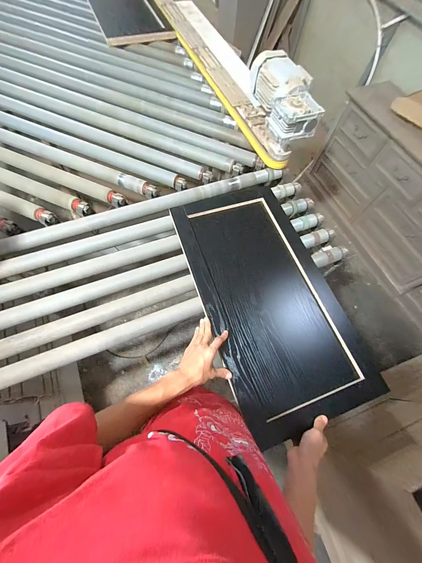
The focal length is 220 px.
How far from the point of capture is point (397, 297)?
1792 mm

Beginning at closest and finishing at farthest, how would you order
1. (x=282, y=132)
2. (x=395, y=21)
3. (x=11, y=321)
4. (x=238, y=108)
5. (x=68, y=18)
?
(x=11, y=321)
(x=282, y=132)
(x=238, y=108)
(x=68, y=18)
(x=395, y=21)

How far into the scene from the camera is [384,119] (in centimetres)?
148.3

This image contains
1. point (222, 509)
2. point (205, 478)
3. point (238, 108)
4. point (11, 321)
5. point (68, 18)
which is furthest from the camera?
point (68, 18)

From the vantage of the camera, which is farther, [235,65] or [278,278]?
[235,65]

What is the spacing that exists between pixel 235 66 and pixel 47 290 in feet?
5.272

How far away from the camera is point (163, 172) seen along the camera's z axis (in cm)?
88.7

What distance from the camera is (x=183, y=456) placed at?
0.814 feet

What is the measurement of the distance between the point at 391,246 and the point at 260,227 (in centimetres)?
151.8

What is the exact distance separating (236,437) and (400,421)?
71.1 cm

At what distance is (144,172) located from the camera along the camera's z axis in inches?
33.80

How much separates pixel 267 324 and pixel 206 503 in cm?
50.0

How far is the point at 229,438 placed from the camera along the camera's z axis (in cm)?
38.5

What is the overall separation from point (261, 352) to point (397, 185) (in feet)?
5.364

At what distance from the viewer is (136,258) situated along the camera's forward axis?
79.7 cm

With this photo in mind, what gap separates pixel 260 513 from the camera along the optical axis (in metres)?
0.224

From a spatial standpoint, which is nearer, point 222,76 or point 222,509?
point 222,509

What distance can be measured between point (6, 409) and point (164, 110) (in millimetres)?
1401

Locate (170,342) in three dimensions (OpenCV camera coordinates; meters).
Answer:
(-0.282, 0.419, 1.544)

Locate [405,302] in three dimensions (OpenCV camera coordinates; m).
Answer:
(1.505, 0.165, 1.731)

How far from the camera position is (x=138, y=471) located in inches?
8.43

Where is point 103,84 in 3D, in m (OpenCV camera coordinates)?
(-0.557, -1.013, 1.155)

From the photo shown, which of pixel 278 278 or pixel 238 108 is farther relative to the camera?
pixel 238 108
